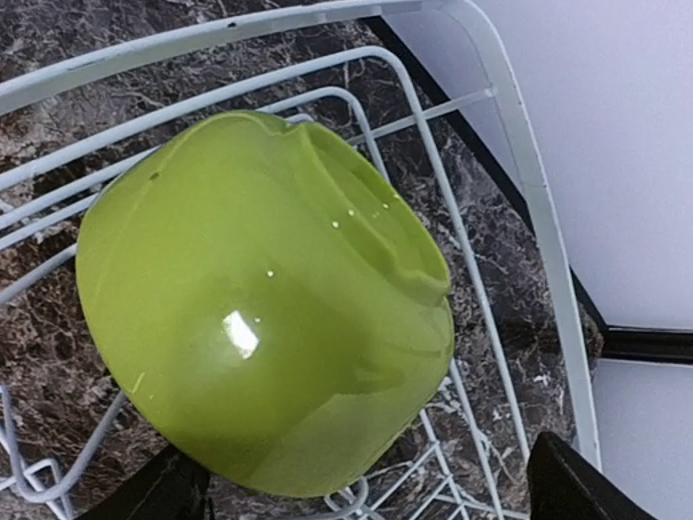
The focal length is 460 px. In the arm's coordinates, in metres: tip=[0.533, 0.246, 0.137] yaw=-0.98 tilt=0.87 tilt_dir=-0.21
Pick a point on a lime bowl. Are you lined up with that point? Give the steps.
Lime bowl: at (261, 306)
Spot straight below the gripper: (350, 451)
Error right in the image: about -0.024 m
Error up in the image: about 0.036 m
Image right, in the arm's axes = (cos(yaw), sin(yaw)) = (cos(-0.98), sin(-0.98)) = (0.557, -0.830)
Image up, in the arm's axes = (-sin(yaw), cos(yaw)) = (0.830, 0.557)
Move = error right * image right + error up * image up = -0.024 * (0.557, -0.830) + 0.036 * (0.830, 0.557) = (0.017, 0.040) m
Goal = tip + move = (0.533, 0.246) + (0.017, 0.040) = (0.550, 0.286) m
Distance to move = sqrt(0.017^2 + 0.040^2) = 0.043 m
Lined up (within 0.02 m)? 0.043 >= 0.02, so no
